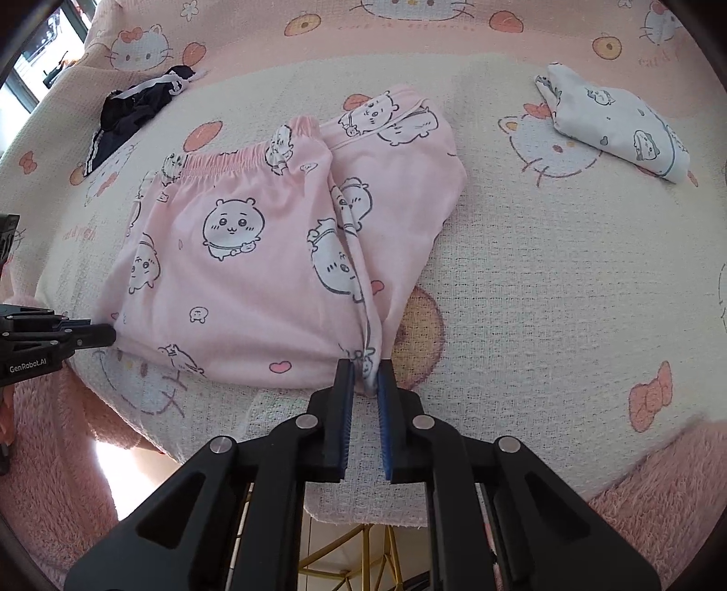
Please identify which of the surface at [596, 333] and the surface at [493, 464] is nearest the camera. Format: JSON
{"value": "surface at [493, 464]"}
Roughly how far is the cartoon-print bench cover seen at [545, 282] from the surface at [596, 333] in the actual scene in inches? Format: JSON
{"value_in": 2}
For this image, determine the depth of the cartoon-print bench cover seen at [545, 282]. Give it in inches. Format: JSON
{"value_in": 5}
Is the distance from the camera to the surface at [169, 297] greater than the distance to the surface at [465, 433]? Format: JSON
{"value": true}
